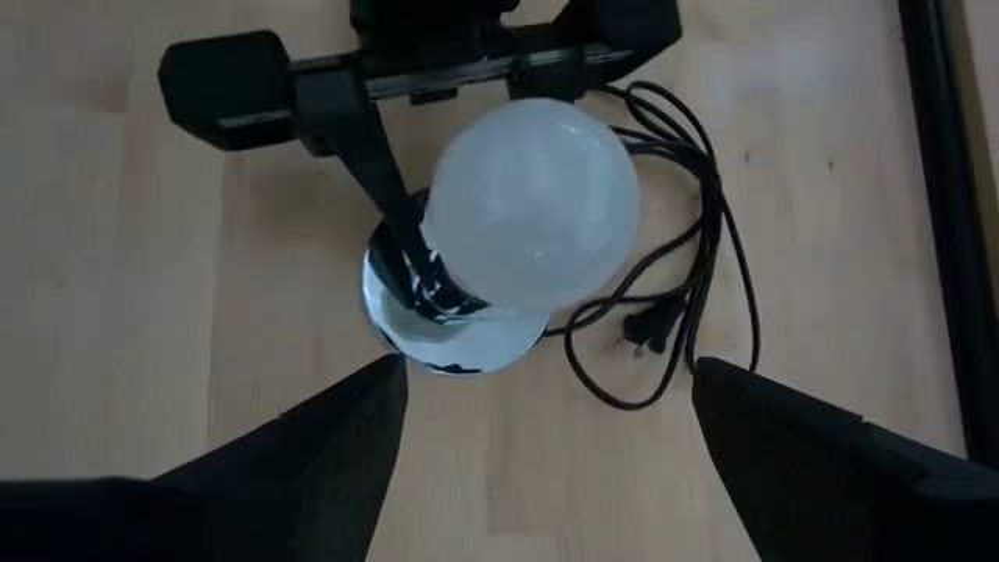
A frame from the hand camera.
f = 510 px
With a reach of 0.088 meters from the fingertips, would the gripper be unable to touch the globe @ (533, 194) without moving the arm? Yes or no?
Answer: No.
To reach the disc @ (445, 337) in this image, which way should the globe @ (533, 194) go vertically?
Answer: down
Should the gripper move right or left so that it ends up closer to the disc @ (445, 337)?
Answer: left
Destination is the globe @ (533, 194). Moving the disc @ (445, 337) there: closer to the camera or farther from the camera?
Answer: closer
